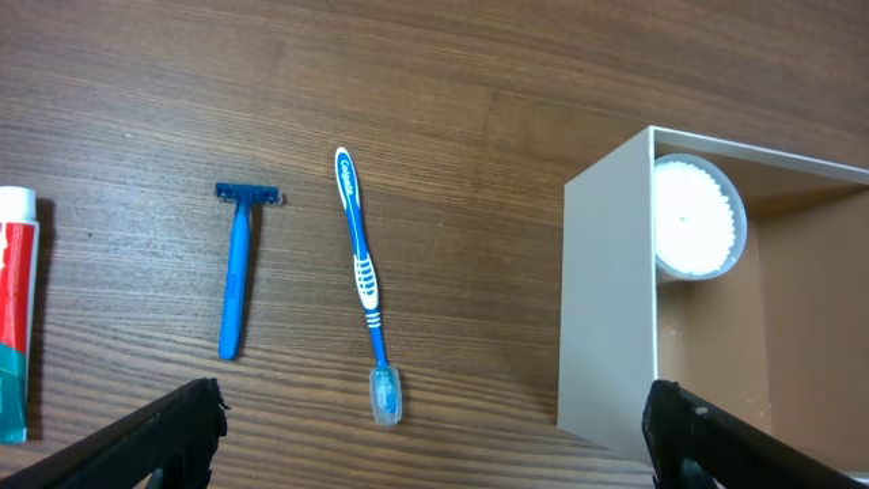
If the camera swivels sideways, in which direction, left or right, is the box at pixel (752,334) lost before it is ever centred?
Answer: left
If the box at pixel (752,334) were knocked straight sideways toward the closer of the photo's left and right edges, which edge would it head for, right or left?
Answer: right
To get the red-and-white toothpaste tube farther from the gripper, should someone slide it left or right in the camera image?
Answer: left
